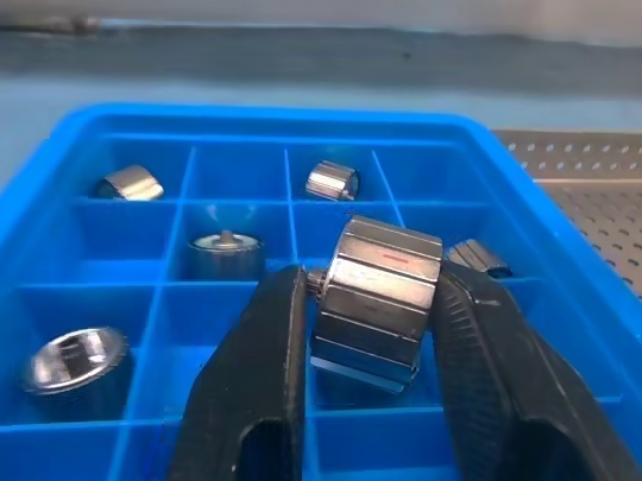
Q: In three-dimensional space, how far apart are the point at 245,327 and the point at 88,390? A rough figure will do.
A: 10cm.
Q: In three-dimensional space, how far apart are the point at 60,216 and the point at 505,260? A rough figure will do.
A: 20cm.
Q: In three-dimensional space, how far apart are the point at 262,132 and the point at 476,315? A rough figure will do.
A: 22cm.
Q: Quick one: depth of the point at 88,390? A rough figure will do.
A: 15cm.
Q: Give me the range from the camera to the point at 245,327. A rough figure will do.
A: 7cm.
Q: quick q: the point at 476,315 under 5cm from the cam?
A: No.
